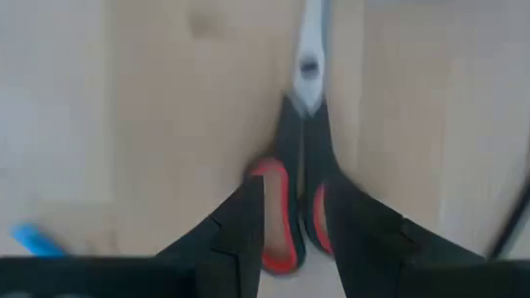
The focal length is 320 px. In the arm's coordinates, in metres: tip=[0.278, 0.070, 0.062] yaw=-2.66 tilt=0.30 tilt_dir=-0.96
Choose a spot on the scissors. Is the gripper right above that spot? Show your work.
Scissors: at (295, 174)
Going straight down, the gripper lands at: (282, 167)
Gap right in the image ≈ 0.008 m
Gap up in the image ≈ -0.004 m
Image right, in the arm's axes = (cos(yaw), sin(yaw)) = (cos(-2.66), sin(-2.66)) = (-0.886, -0.463)
Image up, in the arm's axes = (-sin(yaw), cos(yaw)) = (0.463, -0.886)
Move = gap right × image right + gap up × image up = 0.008 × (-0.886, -0.463) + (-0.004) × (0.463, -0.886) = (-0.009, 0.000) m
Target = tip + move = (0.278, 0.070) + (-0.009, 0.000) = (0.269, 0.070) m
Distance to move = √((-0.009)² + 0.000²) = 0.009 m
Lined up (within 0.02 m)? 0.009 < 0.02, so yes
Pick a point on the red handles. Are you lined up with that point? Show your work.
Red handles: at (279, 221)
Going straight down, the gripper lands at: (282, 167)
Gap right in the image ≈ -0.001 m
Gap up in the image ≈ -0.031 m
Image right, in the arm's axes = (cos(yaw), sin(yaw)) = (cos(-2.66), sin(-2.66)) = (-0.886, -0.463)
Image up, in the arm's axes = (-sin(yaw), cos(yaw)) = (0.463, -0.886)
Move = gap right × image right + gap up × image up = -0.001 × (-0.886, -0.463) + (-0.031) × (0.463, -0.886) = (-0.013, 0.028) m
Target = tip + move = (0.278, 0.070) + (-0.013, 0.028) = (0.265, 0.098) m
Distance to move = √((-0.013)² + 0.028²) = 0.031 m
Lined up (within 0.02 m)? 0.031 ≥ 0.02, so no
